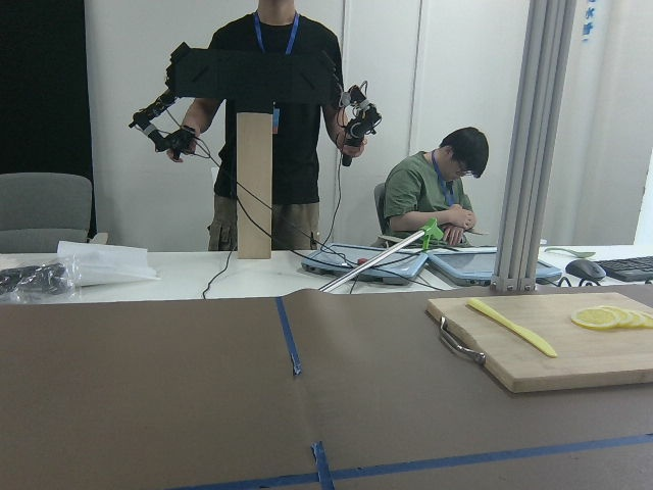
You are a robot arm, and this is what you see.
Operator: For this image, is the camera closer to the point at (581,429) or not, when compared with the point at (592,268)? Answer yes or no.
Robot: yes
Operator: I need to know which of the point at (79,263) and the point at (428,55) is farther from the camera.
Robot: the point at (428,55)
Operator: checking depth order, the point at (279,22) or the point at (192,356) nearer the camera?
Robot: the point at (192,356)
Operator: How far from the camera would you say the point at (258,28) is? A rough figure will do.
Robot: approx. 1.5 m
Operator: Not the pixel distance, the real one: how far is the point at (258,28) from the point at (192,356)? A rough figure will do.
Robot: approx. 1.2 m
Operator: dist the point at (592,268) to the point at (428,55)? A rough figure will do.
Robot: approx. 1.6 m
